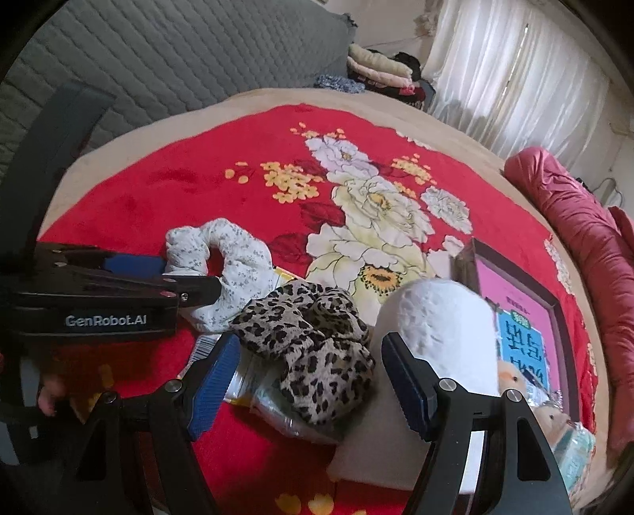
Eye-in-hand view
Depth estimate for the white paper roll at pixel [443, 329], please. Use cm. 11.5 cm
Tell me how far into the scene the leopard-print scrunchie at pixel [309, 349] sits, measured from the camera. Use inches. 4.6 in
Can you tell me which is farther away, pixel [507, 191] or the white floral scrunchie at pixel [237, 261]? Pixel [507, 191]
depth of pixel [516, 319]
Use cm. 22.5 cm
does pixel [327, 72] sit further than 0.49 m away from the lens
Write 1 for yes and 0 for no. 1
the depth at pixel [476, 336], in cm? 11.3 cm
